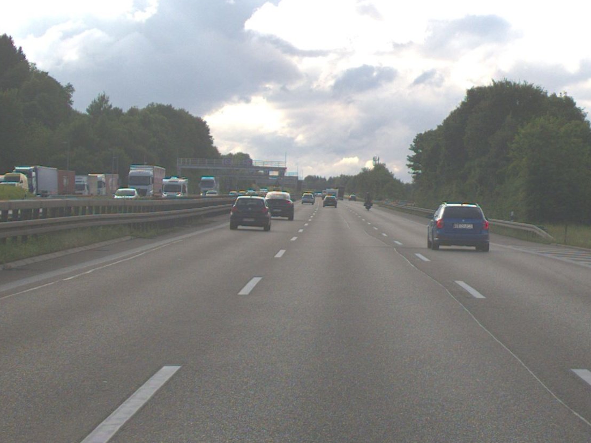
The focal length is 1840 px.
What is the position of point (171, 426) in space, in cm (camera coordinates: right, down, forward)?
(-81, 133, 1205)

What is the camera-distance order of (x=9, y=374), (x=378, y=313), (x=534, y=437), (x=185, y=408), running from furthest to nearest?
(x=378, y=313) → (x=9, y=374) → (x=185, y=408) → (x=534, y=437)

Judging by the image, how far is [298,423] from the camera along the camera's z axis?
12.3 meters

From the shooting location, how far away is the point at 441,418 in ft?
41.6

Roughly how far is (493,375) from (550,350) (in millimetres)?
2686

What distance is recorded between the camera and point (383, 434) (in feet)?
38.8

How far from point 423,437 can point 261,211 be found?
6457 centimetres

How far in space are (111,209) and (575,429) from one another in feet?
138

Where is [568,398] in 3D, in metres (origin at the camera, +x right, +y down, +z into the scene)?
(2.08, 1.35, 13.95)

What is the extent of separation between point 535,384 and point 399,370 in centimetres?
157

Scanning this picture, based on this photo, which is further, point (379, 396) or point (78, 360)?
point (78, 360)

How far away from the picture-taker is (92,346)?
60.4 ft

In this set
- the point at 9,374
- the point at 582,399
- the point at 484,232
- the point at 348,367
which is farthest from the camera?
the point at 484,232

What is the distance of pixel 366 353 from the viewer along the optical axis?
17820mm

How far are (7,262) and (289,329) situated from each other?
1462 cm

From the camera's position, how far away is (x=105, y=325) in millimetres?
21130

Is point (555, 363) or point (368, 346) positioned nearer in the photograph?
point (555, 363)

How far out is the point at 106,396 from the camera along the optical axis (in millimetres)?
14033

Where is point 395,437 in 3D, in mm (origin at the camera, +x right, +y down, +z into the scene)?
(634, 1363, 11624)

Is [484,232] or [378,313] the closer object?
[378,313]

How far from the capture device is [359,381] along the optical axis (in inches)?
599

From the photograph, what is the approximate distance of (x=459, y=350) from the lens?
18.3m

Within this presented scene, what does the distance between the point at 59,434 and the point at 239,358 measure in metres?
5.49
